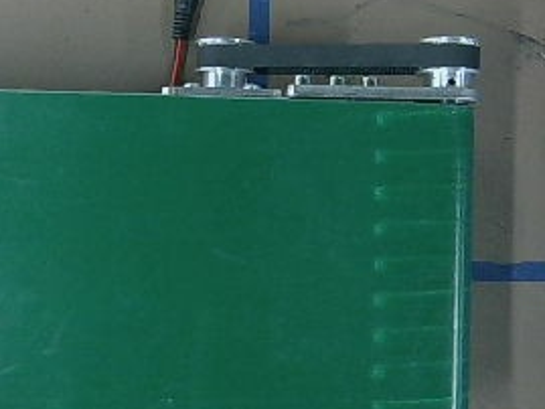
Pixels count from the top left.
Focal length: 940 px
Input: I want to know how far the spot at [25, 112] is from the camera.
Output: 38.1 cm
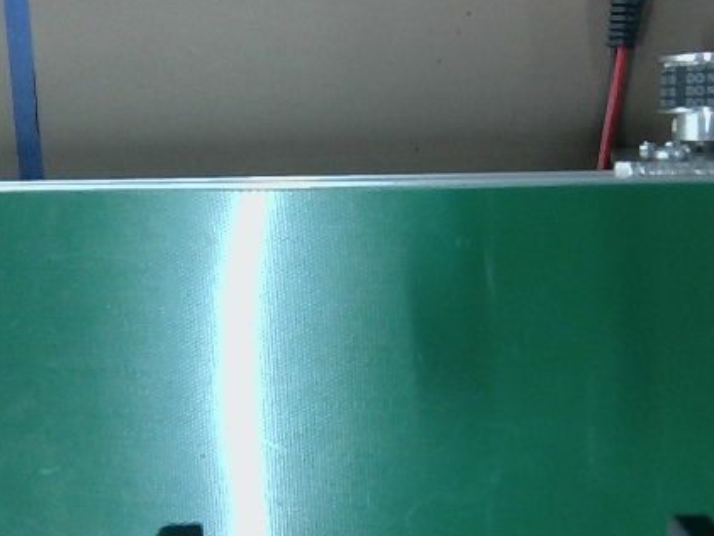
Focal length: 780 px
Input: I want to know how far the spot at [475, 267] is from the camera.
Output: 18.3 cm
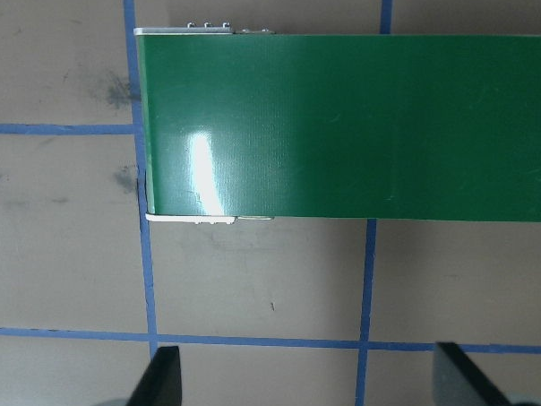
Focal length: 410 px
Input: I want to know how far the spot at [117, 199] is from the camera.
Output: 44.3 cm
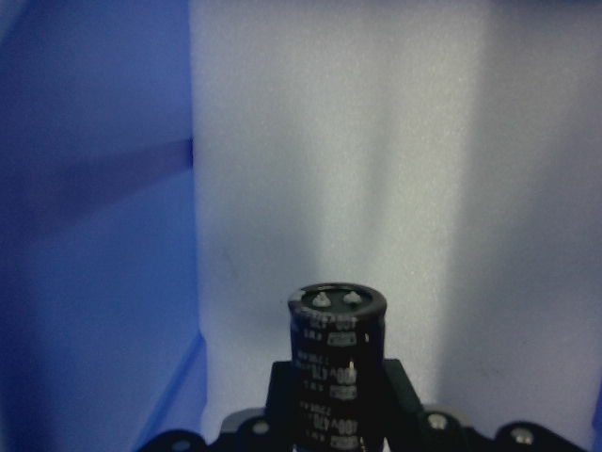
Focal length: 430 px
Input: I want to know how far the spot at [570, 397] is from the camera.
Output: 19.0 cm
